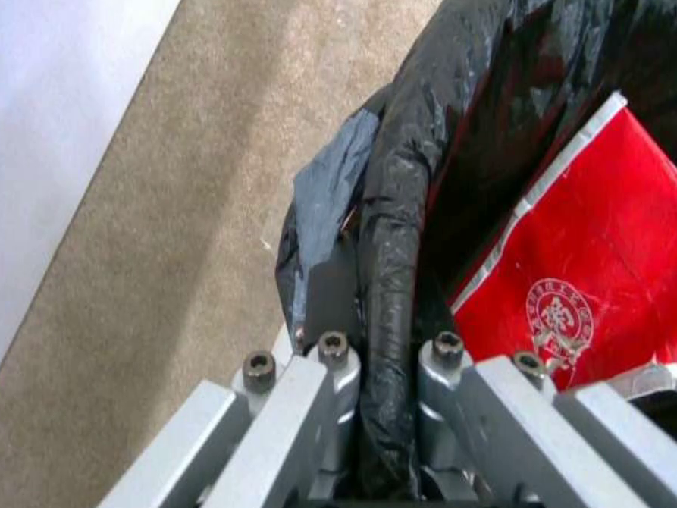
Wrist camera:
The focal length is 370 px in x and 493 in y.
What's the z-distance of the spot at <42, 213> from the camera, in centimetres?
The distance from the camera to the spot at <42, 213> is 33.0 cm.
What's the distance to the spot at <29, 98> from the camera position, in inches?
The z-distance from the camera to the spot at <29, 98> is 9.7 in.
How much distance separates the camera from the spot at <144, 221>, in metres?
Looking through the camera, the spot at <144, 221> is about 0.425 m away.
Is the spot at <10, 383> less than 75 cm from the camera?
yes
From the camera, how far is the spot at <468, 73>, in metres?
Measured from the camera, the spot at <468, 73> is 0.139 m away.
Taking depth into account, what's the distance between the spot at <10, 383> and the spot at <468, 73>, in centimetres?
The spot at <10, 383> and the spot at <468, 73> are 44.5 cm apart.
